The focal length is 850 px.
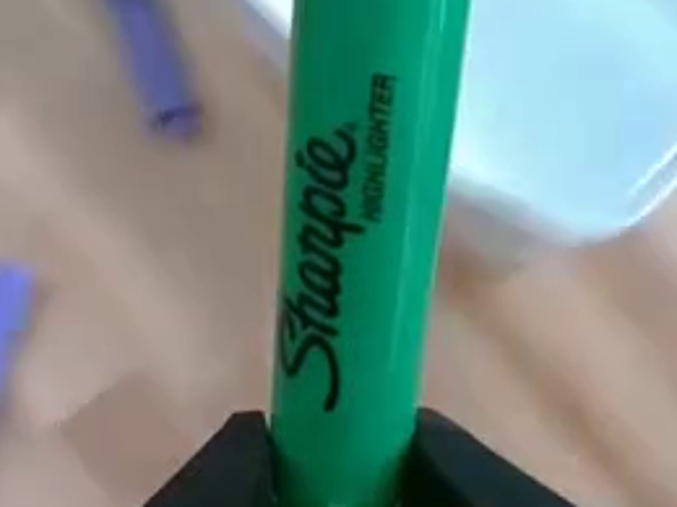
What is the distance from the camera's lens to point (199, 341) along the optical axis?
288mm

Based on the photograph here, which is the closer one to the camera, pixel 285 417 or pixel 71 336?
pixel 285 417

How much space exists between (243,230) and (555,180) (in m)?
0.112

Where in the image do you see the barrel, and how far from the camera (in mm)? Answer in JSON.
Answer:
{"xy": [373, 141], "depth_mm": 85}

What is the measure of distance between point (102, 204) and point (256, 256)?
5.8cm

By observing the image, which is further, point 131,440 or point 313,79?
point 131,440

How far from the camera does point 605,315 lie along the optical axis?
0.996 ft

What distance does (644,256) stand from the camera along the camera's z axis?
31.0cm

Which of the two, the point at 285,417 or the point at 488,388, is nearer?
the point at 285,417

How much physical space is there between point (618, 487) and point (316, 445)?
0.228m

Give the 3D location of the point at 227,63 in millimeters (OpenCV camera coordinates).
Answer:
(-41, -69, 312)

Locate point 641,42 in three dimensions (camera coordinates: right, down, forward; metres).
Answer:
(0.110, -0.076, 0.324)

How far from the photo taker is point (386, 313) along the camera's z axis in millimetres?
89

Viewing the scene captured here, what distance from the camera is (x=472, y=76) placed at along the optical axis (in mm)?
315

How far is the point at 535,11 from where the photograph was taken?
0.322 m

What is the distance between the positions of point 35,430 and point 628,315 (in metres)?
0.209

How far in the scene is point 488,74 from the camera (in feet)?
1.037

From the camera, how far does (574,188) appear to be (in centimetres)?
30.4
